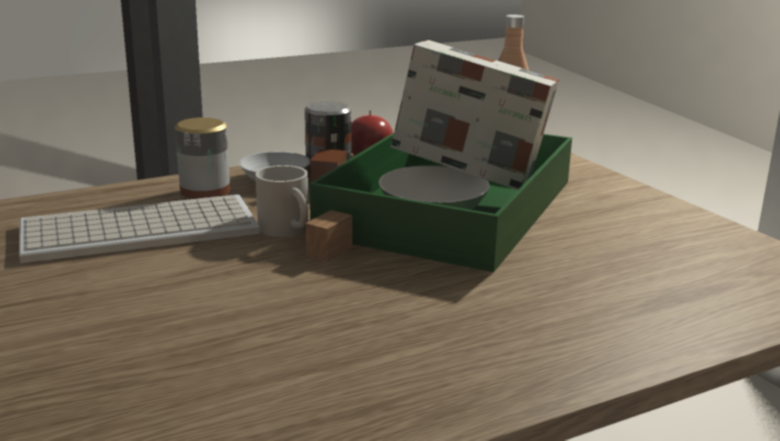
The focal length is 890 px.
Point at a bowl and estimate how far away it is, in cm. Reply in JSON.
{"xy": [435, 186], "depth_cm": 133.6}
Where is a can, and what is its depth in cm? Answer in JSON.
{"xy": [202, 158], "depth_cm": 129.1}
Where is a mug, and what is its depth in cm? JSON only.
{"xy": [281, 200], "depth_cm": 118.0}
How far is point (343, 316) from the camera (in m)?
0.99
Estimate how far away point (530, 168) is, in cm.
128.9
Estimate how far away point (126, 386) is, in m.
0.85
